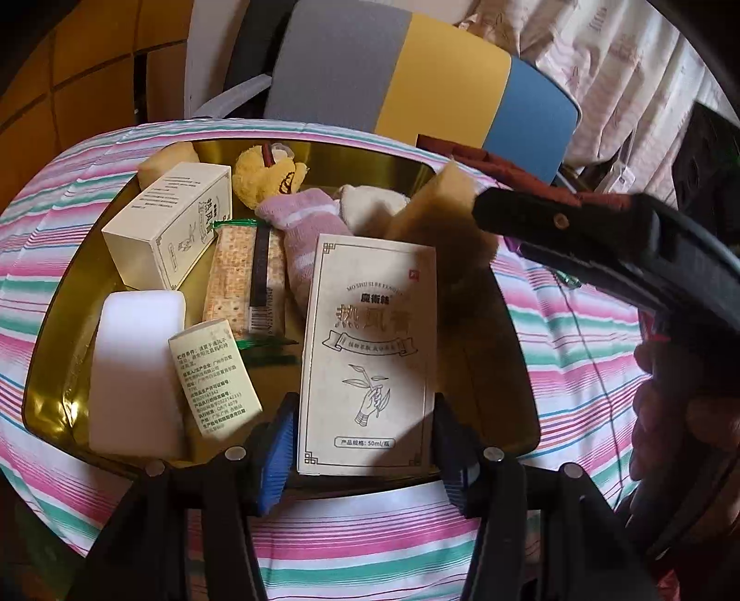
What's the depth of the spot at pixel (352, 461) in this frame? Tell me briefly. Roughly 9.3 cm from the viewpoint.
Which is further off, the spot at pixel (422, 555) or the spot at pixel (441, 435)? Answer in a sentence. The farther one is the spot at pixel (422, 555).
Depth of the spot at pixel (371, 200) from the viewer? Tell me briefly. Around 20.6 cm.
